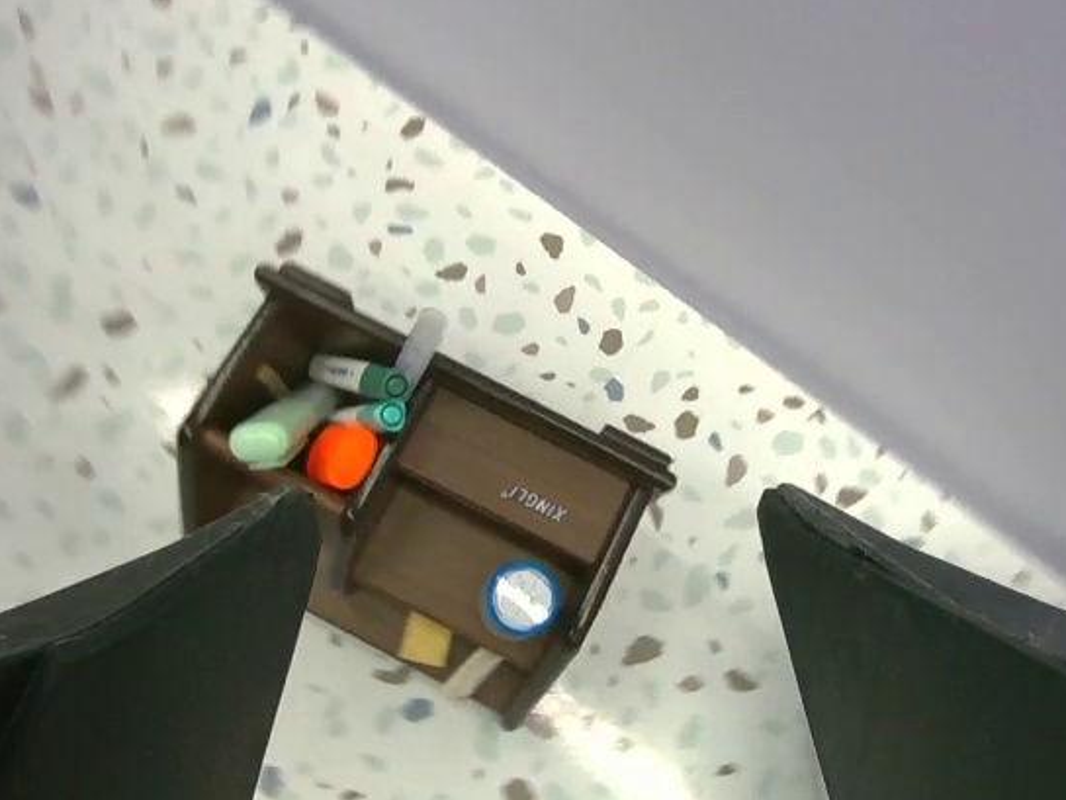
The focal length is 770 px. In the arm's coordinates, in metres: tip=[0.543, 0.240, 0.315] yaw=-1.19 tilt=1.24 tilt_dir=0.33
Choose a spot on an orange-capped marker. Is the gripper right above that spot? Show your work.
Orange-capped marker: at (343, 452)
Where the gripper would land: (482, 607)
Gap right in the picture ≈ -0.057 m
Gap up in the picture ≈ 0.056 m
Picture right, in the arm's axes = (cos(yaw), sin(yaw)) = (cos(-1.19), sin(-1.19)) = (0.372, -0.928)
Picture up, in the arm's axes = (-sin(yaw), cos(yaw)) = (0.928, 0.372)
Move = gap right × picture right + gap up × picture up = -0.057 × (0.372, -0.928) + 0.056 × (0.928, 0.372) = (0.031, 0.074) m
Target = tip + move = (0.543, 0.240) + (0.031, 0.074) = (0.574, 0.314) m
Length of the move = √(0.031² + 0.074²) = 0.080 m
Lined up (within 0.02 m)? 0.080 ≥ 0.02, so no
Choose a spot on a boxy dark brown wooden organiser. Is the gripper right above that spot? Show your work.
Boxy dark brown wooden organiser: at (421, 536)
Where the gripper would land: (482, 607)
Gap right in the picture ≈ -0.026 m
Gap up in the picture ≈ 0.035 m
Picture right, in the arm's axes = (cos(yaw), sin(yaw)) = (cos(-1.19), sin(-1.19)) = (0.372, -0.928)
Picture up, in the arm's axes = (-sin(yaw), cos(yaw)) = (0.928, 0.372)
Move = gap right × picture right + gap up × picture up = -0.026 × (0.372, -0.928) + 0.035 × (0.928, 0.372) = (0.023, 0.037) m
Target = tip + move = (0.543, 0.240) + (0.023, 0.037) = (0.566, 0.277) m
Length of the move = √(0.023² + 0.037²) = 0.044 m
Lined up (within 0.02 m)? 0.044 ≥ 0.02, so no
